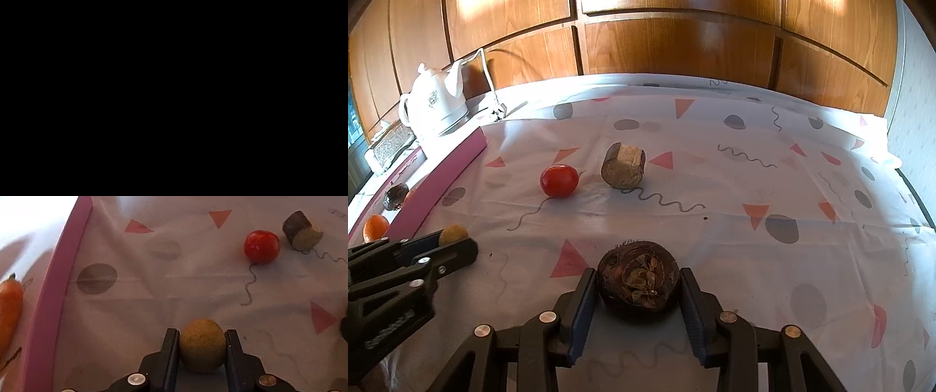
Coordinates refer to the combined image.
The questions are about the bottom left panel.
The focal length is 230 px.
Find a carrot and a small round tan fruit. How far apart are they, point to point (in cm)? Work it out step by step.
Carrot: pixel (9, 310), depth ≈ 10.9 cm
Small round tan fruit: pixel (202, 345), depth ≈ 10.4 cm
Offset across the image ≈ 12.5 cm
Depth offset = 10.9 − 10.4 = 0.5 cm
Distance = √(offset across the image² + depth offset²) = √(12.5² + 0.5²) = 12.5 cm
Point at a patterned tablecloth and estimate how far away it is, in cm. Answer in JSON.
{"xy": [187, 224], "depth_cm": 20.7}
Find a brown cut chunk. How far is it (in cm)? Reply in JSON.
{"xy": [302, 235], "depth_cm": 18.6}
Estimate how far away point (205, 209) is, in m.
0.227
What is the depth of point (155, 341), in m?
0.126
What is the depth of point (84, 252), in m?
0.168
